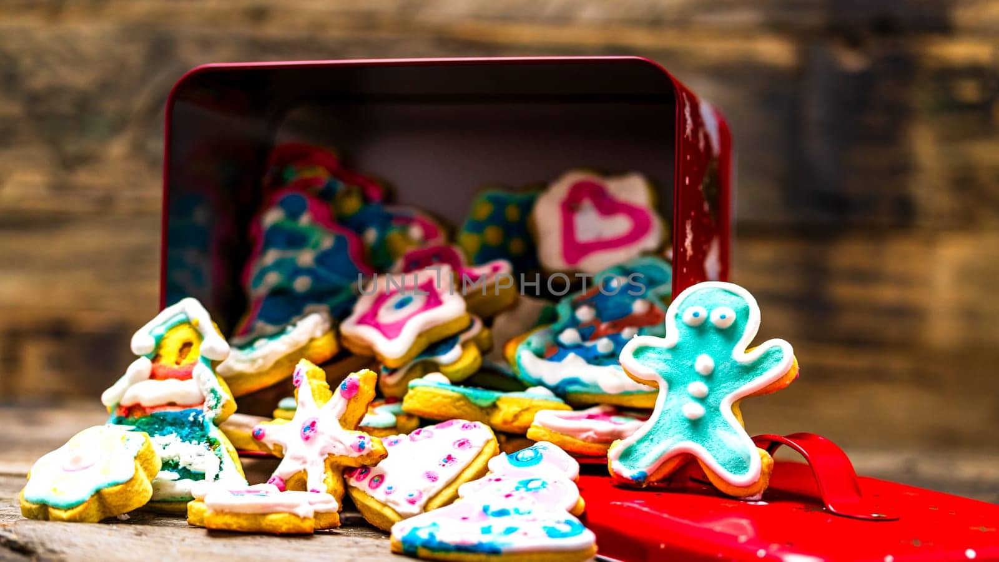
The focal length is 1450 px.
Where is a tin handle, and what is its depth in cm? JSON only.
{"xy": [829, 474], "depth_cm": 54.4}
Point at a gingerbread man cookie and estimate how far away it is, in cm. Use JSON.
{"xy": [703, 391], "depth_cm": 55.9}
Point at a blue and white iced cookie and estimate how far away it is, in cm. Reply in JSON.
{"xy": [179, 402], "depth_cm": 58.3}
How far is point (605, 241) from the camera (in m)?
0.70
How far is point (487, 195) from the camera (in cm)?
73.6
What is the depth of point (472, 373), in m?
0.65
